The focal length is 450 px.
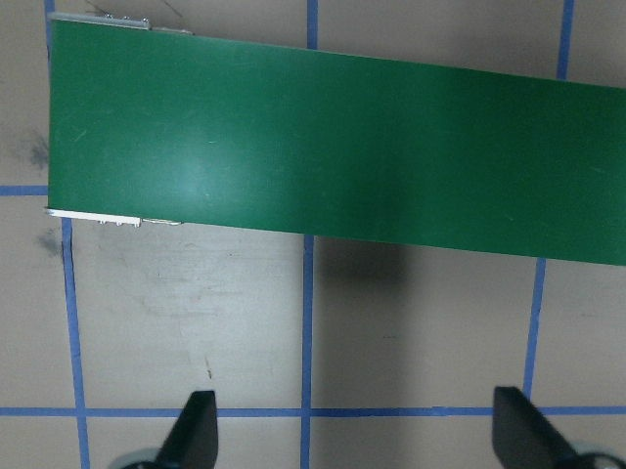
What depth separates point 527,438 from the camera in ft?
0.396

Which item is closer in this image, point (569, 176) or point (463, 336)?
point (569, 176)

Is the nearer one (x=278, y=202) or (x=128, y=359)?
(x=278, y=202)

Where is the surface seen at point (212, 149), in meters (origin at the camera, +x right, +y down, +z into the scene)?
(-0.086, -0.069, 0.373)

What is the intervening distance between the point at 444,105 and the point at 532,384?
323 mm

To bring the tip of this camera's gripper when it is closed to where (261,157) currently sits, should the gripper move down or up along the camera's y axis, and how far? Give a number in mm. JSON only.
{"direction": "up", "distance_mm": 122}

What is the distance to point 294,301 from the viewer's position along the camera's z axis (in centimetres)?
47.0

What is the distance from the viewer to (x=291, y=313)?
0.472 metres

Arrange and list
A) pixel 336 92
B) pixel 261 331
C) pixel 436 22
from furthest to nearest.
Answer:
pixel 261 331, pixel 436 22, pixel 336 92

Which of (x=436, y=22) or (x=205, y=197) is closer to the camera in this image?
(x=205, y=197)

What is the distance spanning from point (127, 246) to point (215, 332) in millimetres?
125

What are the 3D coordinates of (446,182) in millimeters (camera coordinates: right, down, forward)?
(109, -44, 383)

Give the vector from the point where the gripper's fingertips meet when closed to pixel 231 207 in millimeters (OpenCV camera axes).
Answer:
(-84, -80, 219)

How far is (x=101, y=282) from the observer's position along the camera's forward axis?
0.461 metres

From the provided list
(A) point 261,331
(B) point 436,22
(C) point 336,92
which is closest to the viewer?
(C) point 336,92

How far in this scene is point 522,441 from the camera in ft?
0.406

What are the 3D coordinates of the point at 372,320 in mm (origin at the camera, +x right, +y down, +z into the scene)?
(58, 92, 475)

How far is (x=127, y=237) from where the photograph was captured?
0.454m

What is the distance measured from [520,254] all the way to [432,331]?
133 mm

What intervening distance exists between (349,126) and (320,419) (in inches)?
12.43

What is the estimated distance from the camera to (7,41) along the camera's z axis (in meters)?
0.421

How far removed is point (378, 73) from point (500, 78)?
0.334 feet

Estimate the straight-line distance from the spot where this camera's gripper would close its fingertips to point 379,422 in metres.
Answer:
0.371

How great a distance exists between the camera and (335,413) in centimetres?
49.2

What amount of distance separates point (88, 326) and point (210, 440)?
39.0 cm

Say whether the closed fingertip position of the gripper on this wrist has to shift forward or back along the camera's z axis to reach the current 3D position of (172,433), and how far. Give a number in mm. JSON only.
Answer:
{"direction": "back", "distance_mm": 41}

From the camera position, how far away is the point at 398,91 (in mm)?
372
